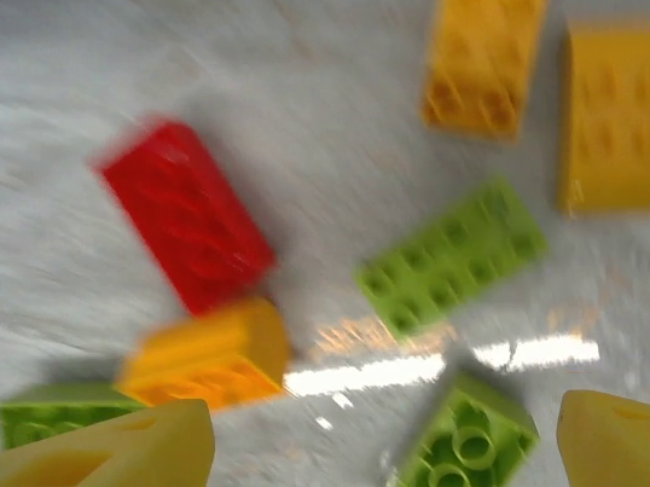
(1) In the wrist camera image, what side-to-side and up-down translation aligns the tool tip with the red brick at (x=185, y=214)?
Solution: 0.068 m left and 0.010 m up
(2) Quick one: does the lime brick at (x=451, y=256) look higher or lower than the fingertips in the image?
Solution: higher
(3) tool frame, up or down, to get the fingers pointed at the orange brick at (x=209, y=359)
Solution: down
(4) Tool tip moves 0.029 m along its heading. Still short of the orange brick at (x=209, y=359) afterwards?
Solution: yep
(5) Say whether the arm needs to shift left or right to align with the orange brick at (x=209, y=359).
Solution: left
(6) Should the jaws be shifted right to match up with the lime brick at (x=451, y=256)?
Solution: yep
